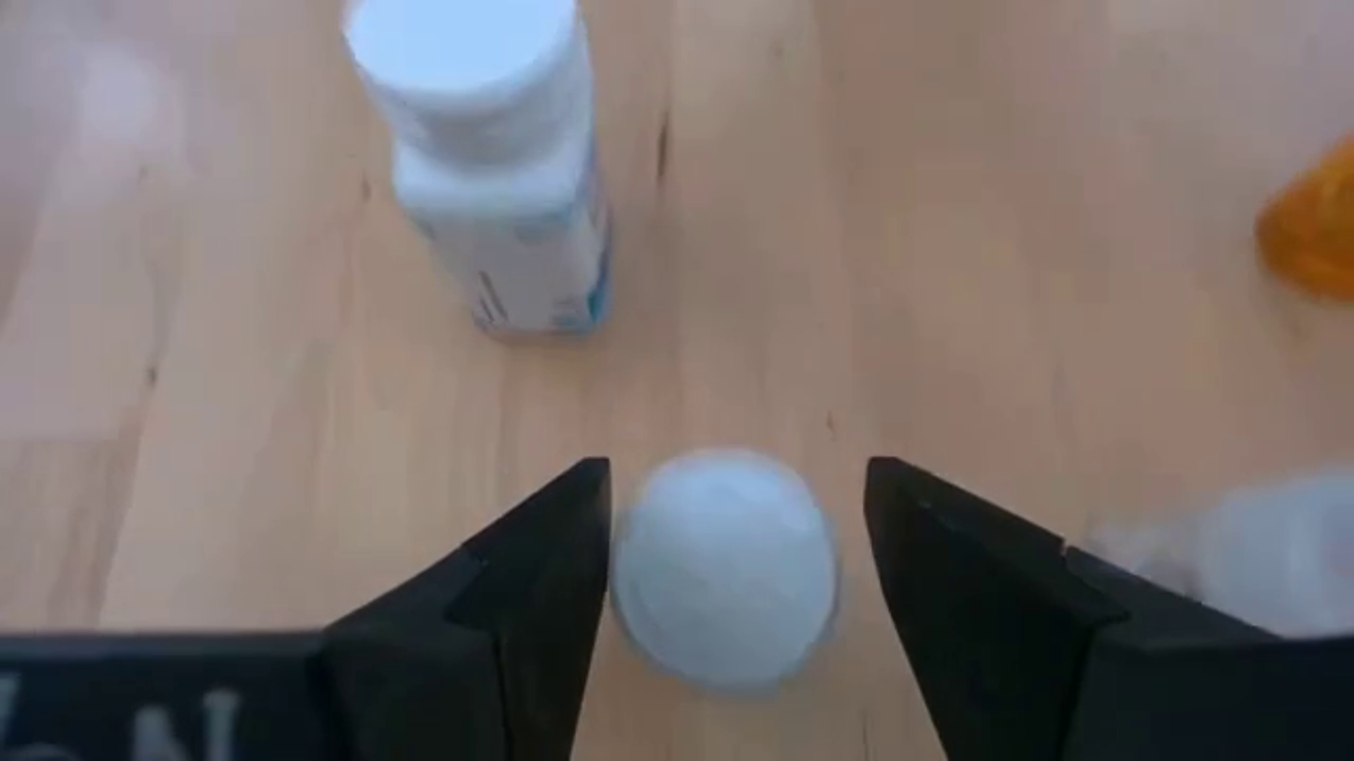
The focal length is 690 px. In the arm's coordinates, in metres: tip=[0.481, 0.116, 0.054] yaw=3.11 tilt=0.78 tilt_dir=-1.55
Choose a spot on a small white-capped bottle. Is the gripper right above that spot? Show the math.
Small white-capped bottle: pixel (722, 569)
Where the gripper would land: (739, 497)
Error right in the image ≈ -0.003 m
Error up in the image ≈ -0.012 m
Image right, in the arm's axes = (cos(yaw), sin(yaw)) = (cos(3.11), sin(3.11)) = (-1.000, 0.032)
Image up, in the arm's axes = (-sin(yaw), cos(yaw)) = (-0.032, -1.000)
Move = error right * image right + error up * image up = -0.003 * (-1.000, 0.032) + (-0.012) * (-0.032, -1.000) = (0.003, 0.012) m
Target = tip + move = (0.481, 0.116) + (0.003, 0.012) = (0.484, 0.128) m
Length of the move = sqrt(0.003^2 + 0.012^2) = 0.012 m
Lined up (within 0.02 m)? 0.012 < 0.02, so yes
